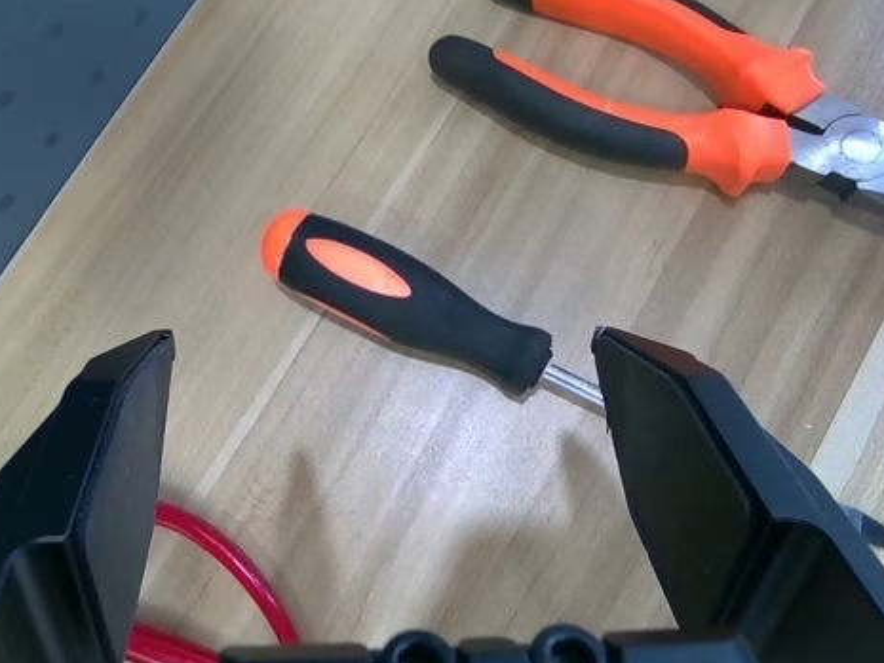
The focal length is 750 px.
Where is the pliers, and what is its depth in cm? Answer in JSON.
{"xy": [778, 120], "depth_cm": 19.6}
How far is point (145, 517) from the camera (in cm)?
11.0
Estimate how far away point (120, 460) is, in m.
0.10
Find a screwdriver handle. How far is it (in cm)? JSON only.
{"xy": [318, 255], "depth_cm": 20.3}
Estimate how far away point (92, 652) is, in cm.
9.0
